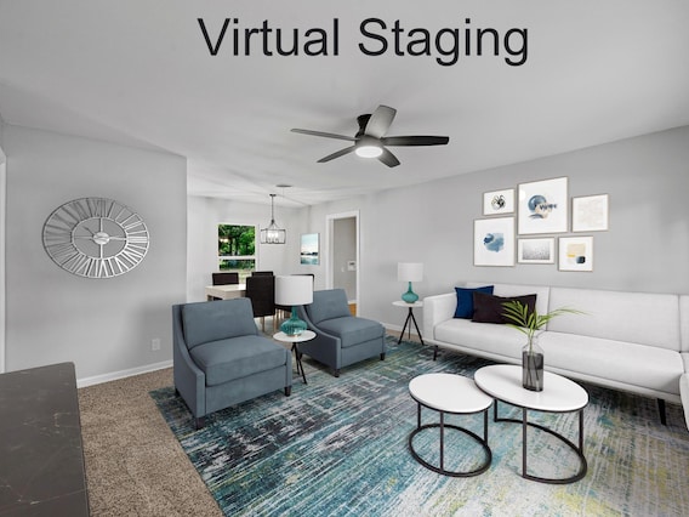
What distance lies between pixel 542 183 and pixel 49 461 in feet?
14.3

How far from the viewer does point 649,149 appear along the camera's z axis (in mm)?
2892

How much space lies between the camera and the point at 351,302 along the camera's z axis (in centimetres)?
786

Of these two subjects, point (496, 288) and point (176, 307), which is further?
point (496, 288)

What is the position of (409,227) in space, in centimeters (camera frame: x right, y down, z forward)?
(107, -50, 506)

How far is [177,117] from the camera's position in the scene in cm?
269

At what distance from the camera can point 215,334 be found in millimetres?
2923

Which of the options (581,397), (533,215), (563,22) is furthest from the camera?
(533,215)

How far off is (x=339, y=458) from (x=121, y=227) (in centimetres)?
305

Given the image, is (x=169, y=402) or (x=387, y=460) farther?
(x=169, y=402)

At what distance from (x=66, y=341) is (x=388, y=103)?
11.9 feet

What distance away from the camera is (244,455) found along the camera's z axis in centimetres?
204

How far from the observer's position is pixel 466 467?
6.16 feet

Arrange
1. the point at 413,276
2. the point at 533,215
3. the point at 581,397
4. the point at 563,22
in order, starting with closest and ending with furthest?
the point at 563,22 < the point at 581,397 < the point at 533,215 < the point at 413,276

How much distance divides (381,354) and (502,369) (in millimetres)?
1658

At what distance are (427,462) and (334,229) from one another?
5859mm

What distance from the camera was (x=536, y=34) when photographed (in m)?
1.63

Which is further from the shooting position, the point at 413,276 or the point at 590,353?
the point at 413,276

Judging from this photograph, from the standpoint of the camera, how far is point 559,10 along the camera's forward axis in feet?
4.79

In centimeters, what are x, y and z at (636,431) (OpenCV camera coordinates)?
(212, 125, 218)

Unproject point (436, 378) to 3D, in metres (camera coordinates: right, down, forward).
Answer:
(0.66, 0.86, 2.23)

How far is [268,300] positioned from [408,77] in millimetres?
3900

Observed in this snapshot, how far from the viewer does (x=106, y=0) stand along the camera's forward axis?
4.95 ft
